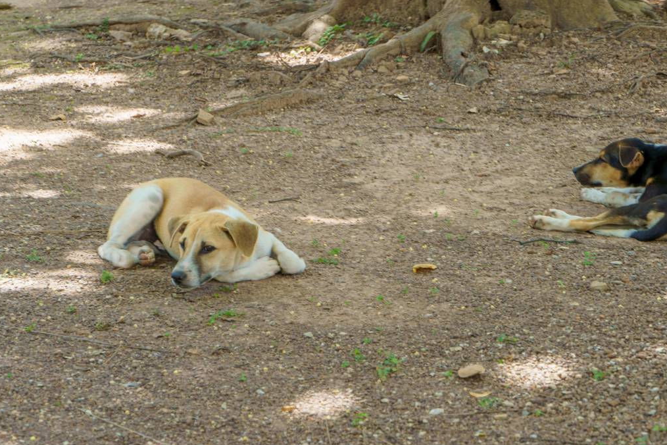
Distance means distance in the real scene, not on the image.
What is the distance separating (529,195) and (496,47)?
5165 mm

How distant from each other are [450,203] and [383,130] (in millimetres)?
3013

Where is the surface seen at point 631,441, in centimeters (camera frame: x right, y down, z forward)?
(120, 88, 760)

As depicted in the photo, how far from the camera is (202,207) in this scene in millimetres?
11133

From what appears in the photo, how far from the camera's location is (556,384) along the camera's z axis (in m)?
8.48

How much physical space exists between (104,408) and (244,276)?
8.07ft

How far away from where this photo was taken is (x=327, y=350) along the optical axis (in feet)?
30.3

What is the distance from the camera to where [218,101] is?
17.5m

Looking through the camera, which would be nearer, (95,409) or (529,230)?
(95,409)

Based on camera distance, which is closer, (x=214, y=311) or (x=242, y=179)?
(x=214, y=311)

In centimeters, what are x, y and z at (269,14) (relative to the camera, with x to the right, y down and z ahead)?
(-76, -246, 2231)

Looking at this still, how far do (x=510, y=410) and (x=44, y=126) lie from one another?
9.04 meters

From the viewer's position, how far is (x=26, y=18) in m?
23.4

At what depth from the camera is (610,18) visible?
19.1 m

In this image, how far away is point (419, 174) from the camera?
562 inches

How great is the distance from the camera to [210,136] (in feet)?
51.7

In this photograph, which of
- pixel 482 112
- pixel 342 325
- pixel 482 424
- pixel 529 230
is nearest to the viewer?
pixel 482 424

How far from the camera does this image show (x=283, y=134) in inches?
625

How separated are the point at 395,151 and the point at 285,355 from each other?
620 cm

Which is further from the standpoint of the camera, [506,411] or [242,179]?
[242,179]

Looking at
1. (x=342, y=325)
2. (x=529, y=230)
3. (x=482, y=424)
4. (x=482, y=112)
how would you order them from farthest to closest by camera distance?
1. (x=482, y=112)
2. (x=529, y=230)
3. (x=342, y=325)
4. (x=482, y=424)

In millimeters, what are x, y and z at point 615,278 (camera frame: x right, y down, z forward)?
(1577, 311, 10570)

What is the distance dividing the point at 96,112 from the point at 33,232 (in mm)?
5300
